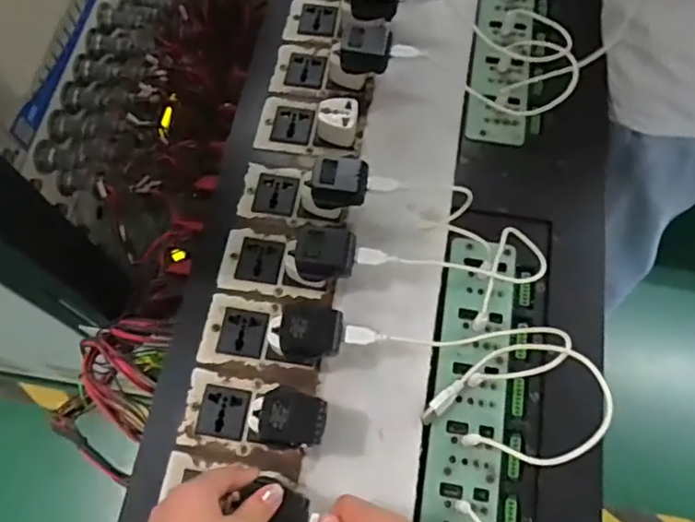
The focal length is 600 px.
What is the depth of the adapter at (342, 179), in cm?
53.0
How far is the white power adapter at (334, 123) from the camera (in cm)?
59.0
